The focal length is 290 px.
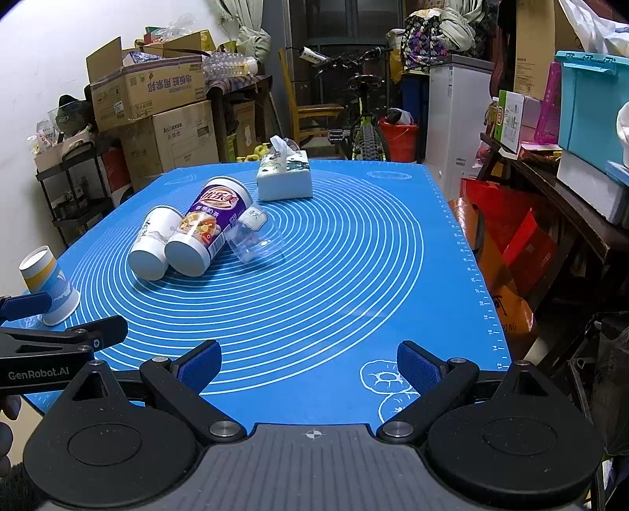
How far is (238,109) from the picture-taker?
1439 mm

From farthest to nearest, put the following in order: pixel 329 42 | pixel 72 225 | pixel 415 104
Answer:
pixel 329 42, pixel 415 104, pixel 72 225

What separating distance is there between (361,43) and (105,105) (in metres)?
2.51

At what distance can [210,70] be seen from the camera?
104.3cm

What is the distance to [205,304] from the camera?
0.909 ft

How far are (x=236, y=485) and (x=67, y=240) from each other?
1511mm

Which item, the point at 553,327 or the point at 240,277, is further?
the point at 553,327

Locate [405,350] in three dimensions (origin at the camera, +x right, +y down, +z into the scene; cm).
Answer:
(3.9, 3.2, 12.1)

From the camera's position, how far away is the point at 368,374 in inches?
8.19

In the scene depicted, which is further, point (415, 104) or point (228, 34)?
point (415, 104)

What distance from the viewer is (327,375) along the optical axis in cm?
21.0

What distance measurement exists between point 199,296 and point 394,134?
1.98m

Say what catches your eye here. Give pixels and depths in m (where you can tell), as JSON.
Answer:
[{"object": "tissue box", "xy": [285, 177], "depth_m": 0.442}, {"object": "clear plastic cup", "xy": [252, 236]}, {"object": "purple milk-tea cup", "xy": [208, 232], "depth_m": 0.302}, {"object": "white paper cup", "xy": [151, 246], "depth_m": 0.290}, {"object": "blue-and-yellow paper cup", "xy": [49, 285]}]

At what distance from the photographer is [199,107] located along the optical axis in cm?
106.0

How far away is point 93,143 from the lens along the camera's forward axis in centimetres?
84.5

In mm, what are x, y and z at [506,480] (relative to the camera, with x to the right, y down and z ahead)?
(33, 36, 33)

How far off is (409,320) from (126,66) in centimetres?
112.6

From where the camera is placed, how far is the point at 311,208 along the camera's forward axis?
0.44 meters
